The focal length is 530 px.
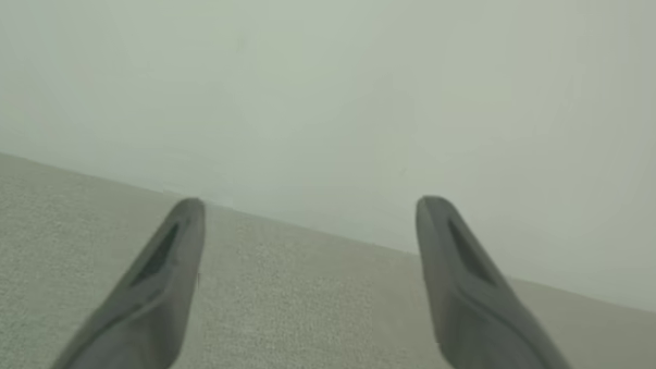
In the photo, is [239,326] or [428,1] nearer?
[239,326]

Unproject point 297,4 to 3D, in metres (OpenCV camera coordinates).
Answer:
(-0.033, -0.198, 0.577)

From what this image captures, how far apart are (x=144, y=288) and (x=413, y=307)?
35.5 cm

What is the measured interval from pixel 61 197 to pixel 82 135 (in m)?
0.216

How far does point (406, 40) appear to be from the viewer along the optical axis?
60.4 centimetres

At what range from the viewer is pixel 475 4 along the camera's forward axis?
0.599 meters

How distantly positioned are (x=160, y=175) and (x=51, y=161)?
128 mm

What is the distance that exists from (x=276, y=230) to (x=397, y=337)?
0.162 m

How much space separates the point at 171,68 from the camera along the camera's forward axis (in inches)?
23.00

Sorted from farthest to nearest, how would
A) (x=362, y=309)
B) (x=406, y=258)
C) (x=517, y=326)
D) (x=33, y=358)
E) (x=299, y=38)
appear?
1. (x=299, y=38)
2. (x=406, y=258)
3. (x=362, y=309)
4. (x=33, y=358)
5. (x=517, y=326)

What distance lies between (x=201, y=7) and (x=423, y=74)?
0.263 metres

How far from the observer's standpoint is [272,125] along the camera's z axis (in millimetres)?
620

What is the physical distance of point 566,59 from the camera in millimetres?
633

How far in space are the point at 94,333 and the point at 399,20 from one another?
574mm

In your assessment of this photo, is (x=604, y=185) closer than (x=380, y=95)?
No

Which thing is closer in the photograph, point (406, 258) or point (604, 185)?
point (406, 258)

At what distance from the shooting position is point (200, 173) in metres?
0.630

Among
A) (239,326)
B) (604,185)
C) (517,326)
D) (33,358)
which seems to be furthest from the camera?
(604,185)

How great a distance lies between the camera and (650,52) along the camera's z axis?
2.102ft

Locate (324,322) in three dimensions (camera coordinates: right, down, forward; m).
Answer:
(-0.002, 0.094, 0.352)

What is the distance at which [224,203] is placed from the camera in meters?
0.646

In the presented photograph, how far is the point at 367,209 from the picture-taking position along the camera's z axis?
671 mm

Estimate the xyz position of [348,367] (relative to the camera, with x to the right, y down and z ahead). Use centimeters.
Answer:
(1.3, 11.2, 31.8)
